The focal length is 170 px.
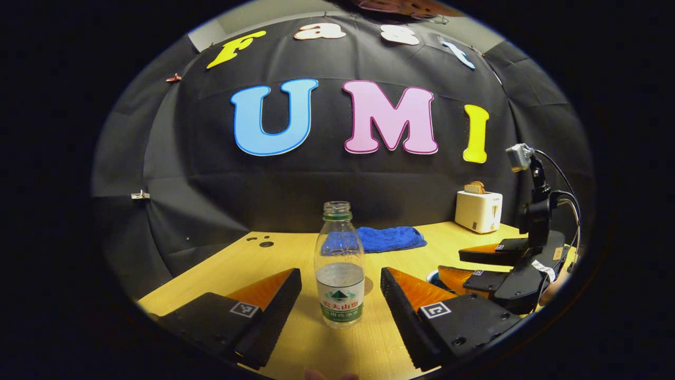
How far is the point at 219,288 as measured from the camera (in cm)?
27.7

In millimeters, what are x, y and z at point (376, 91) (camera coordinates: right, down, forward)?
(125, -418, 506)

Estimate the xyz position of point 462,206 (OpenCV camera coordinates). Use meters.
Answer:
(0.532, 0.065, 0.615)

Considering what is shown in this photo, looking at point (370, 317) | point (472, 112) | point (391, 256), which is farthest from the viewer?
point (472, 112)

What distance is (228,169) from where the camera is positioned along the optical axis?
1.836 feet

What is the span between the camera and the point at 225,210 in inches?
24.09

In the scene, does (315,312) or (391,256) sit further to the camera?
(391,256)

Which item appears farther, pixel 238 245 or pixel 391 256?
pixel 238 245

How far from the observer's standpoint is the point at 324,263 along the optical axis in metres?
0.183

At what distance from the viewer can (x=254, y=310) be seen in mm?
67

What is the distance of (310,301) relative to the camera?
288 millimetres

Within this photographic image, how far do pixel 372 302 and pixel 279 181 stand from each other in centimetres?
51.9

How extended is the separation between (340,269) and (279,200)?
498 millimetres

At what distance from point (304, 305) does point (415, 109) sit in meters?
0.759

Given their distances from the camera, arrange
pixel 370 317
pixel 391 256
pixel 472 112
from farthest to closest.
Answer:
pixel 472 112 → pixel 391 256 → pixel 370 317

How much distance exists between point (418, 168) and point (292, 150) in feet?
1.528

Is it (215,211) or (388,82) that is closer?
(388,82)

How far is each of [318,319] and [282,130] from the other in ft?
2.004

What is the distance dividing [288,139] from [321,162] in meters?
0.148

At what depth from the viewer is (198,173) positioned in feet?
1.812

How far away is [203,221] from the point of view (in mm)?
620

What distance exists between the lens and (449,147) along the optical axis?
0.575m

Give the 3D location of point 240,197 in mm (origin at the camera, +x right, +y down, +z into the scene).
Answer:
(-407, 19, 600)
